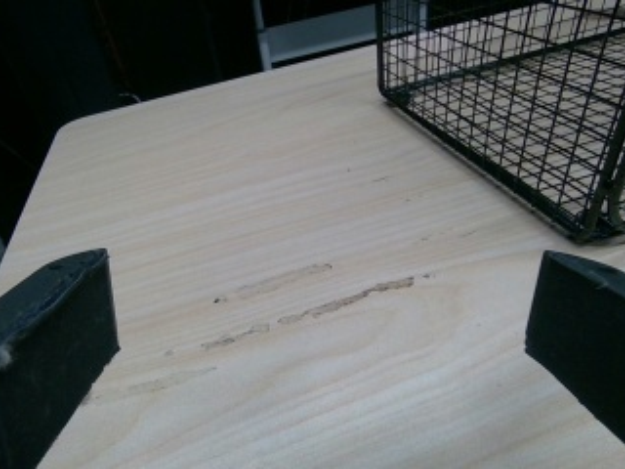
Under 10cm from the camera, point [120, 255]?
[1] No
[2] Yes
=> [1] No
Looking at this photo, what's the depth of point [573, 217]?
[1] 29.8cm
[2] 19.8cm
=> [2] 19.8cm
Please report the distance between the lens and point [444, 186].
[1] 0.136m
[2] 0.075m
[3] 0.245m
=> [3] 0.245m
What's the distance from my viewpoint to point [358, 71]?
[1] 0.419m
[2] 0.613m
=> [1] 0.419m
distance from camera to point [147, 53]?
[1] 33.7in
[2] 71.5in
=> [2] 71.5in
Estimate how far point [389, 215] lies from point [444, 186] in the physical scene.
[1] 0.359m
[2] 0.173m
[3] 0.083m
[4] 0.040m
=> [4] 0.040m
